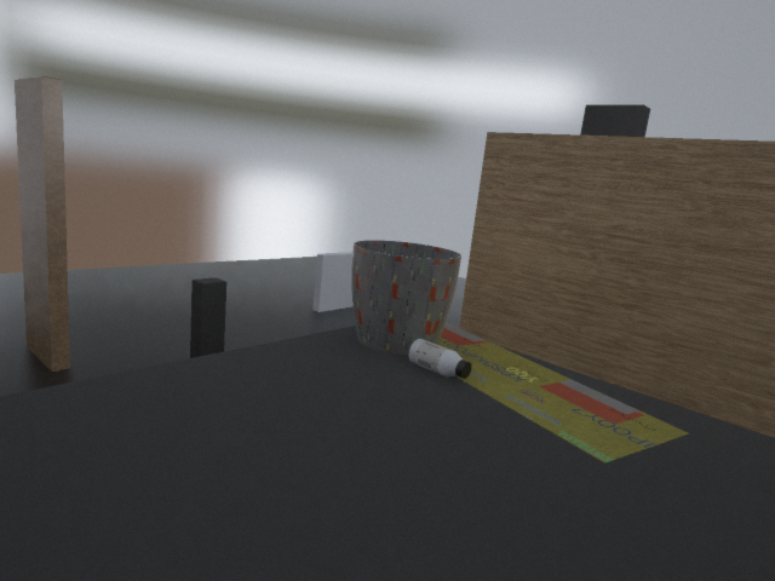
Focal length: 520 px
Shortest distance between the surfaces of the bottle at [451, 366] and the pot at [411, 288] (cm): 2.2 cm
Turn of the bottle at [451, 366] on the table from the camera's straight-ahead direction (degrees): 48°
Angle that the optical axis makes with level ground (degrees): 12°
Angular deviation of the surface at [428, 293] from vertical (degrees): 5°
